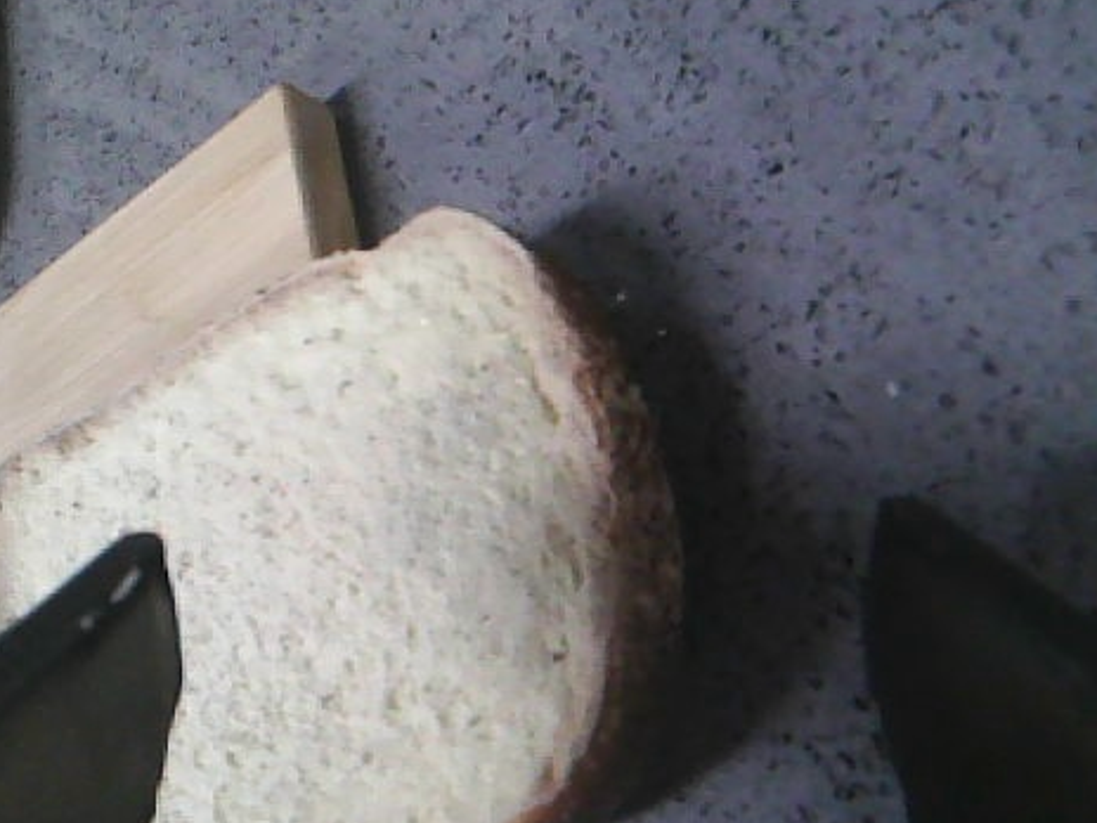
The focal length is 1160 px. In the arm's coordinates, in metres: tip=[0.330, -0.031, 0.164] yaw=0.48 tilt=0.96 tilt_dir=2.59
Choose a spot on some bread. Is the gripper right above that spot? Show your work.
Bread: at (398, 471)
Where the gripper would land: (814, 658)
Offset right in the image ≈ -0.050 m
Offset up in the image ≈ 0.028 m
Image right, in the arm's axes = (cos(yaw), sin(yaw)) = (cos(0.48), sin(0.48)) = (0.887, 0.462)
Image up, in the arm's axes = (-sin(yaw), cos(yaw)) = (-0.462, 0.887)
Move = offset right × image right + offset up × image up = -0.050 × (0.887, 0.462) + 0.028 × (-0.462, 0.887) = (-0.057, 0.002) m
Target = tip + move = (0.330, -0.031) + (-0.057, 0.002) = (0.273, -0.029) m
Length of the move = √((-0.057)² + 0.002²) = 0.057 m
Lined up (within 0.02 m)? 0.057 ≥ 0.02, so no
